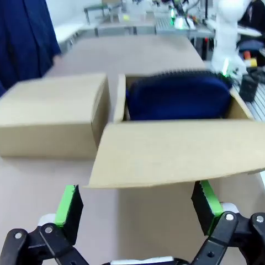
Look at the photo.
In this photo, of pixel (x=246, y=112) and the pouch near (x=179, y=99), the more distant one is the pouch near (x=179, y=99).
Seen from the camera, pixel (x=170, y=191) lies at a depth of 31.1 centimetres.
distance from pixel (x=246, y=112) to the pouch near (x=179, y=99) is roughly 13.2 centimetres
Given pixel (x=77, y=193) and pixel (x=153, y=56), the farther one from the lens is pixel (x=153, y=56).
